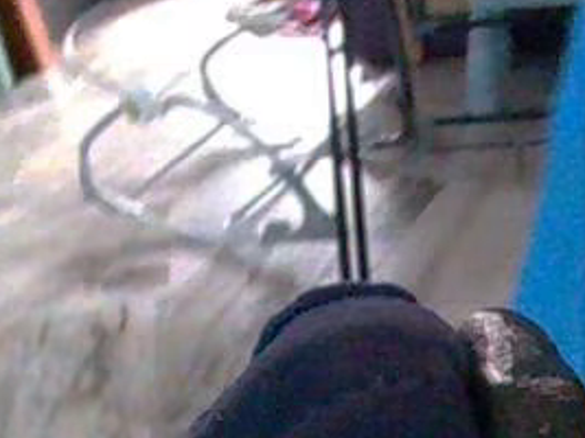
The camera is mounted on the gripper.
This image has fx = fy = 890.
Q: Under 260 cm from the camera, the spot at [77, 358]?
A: yes
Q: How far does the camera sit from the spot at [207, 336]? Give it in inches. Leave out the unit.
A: 56.8
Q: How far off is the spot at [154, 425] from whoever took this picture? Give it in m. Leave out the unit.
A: 1.279
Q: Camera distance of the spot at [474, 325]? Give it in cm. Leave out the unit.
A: 8.1
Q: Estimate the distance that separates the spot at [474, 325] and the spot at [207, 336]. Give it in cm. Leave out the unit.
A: 138.1
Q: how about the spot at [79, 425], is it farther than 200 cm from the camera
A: no
